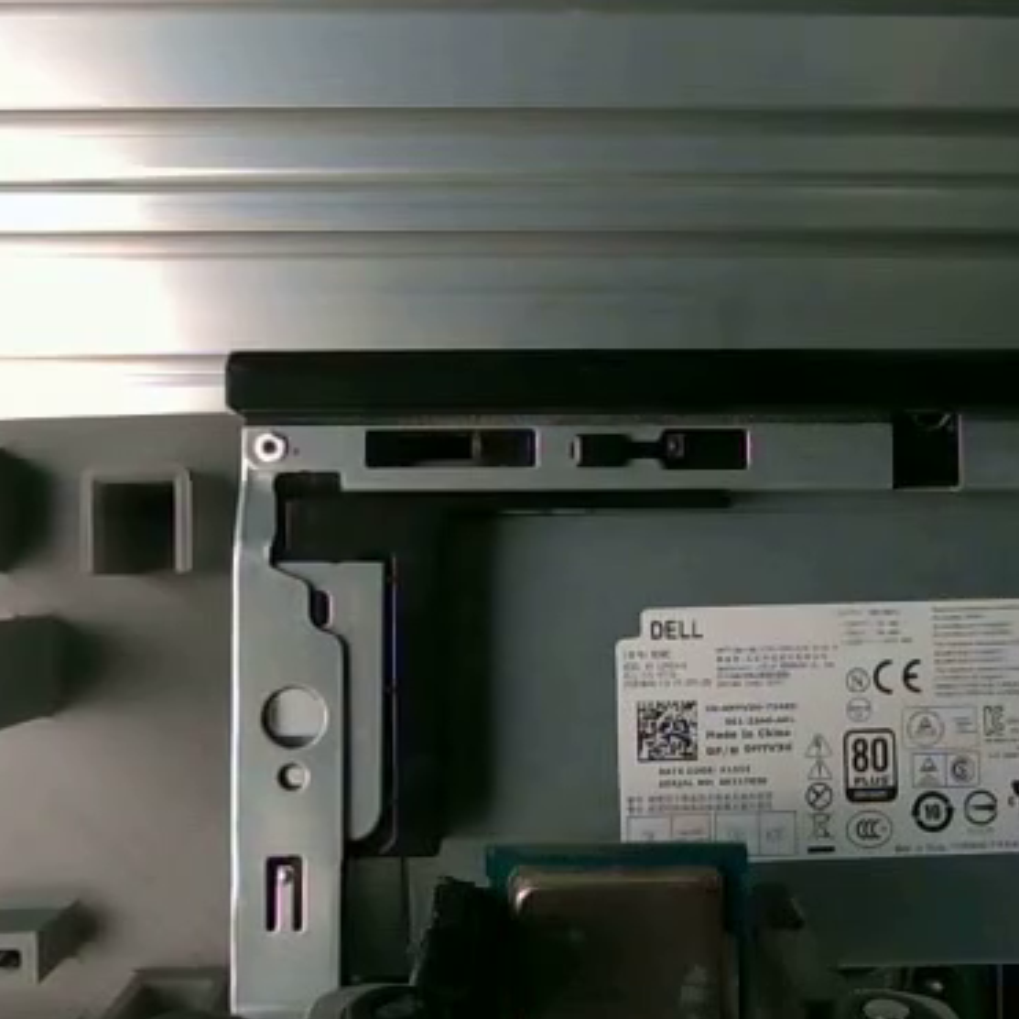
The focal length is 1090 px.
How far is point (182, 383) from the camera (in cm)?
34.0
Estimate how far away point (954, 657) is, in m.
0.18
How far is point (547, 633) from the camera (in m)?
0.18
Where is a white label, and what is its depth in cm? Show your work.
Pixel: (819, 729)
Opposite edges: (844, 604), (851, 854)
Span in pixels = √((851 - 844)² + (854 - 604)²) = 250 px
True span ≈ 4.2 cm
Distance from the camera = focal length × true span / span in pixels = 1090 × 4.2 / 250 = 18.3 cm
